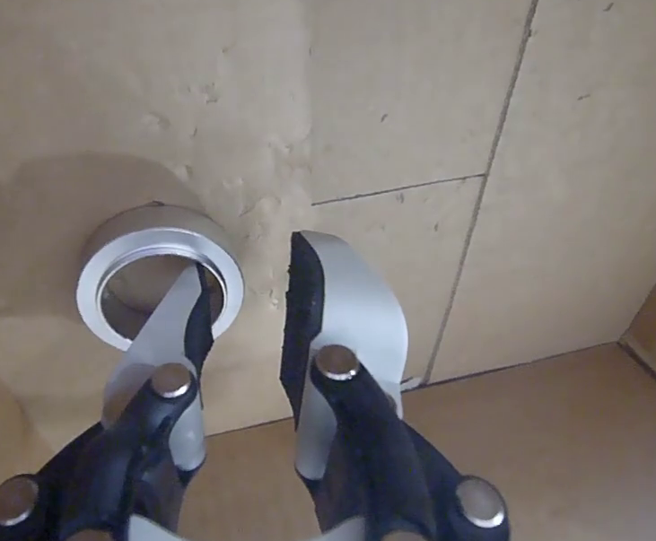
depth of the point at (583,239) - 18.8 cm.
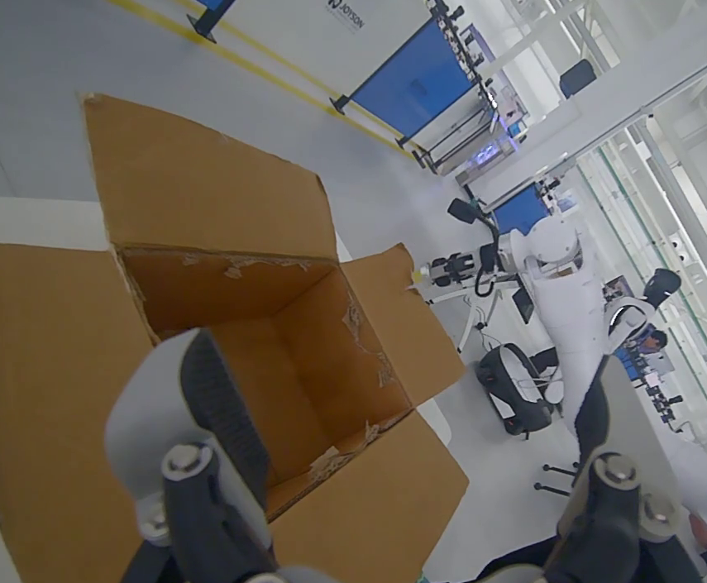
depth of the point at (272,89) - 282.2 cm.
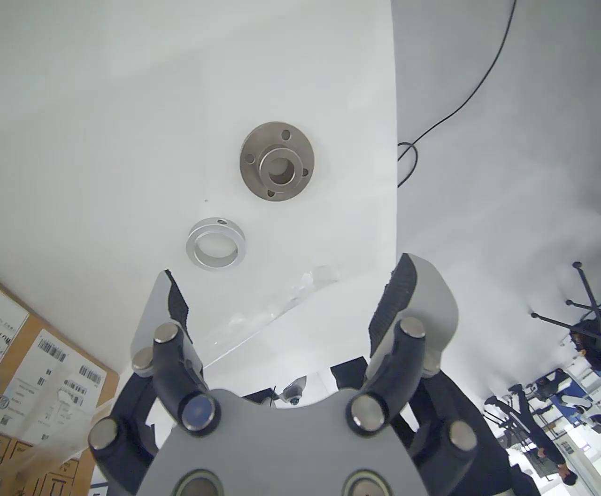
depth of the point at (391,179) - 19.5 cm.
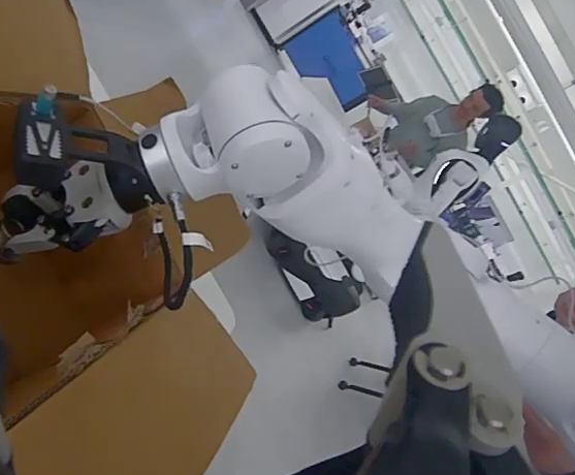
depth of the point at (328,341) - 320.5 cm.
